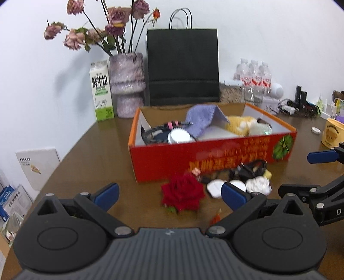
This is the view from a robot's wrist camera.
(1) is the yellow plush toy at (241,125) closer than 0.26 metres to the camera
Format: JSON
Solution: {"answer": false}
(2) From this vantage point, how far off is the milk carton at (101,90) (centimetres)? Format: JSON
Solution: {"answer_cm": 54.5}
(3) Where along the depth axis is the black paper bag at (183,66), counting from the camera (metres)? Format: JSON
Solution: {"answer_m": 0.520}
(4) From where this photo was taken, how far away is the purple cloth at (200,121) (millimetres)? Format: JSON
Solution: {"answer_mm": 346}
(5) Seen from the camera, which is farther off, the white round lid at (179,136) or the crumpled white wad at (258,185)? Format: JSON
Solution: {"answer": "white round lid"}
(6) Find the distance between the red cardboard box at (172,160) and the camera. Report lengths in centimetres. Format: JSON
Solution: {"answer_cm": 24.4}
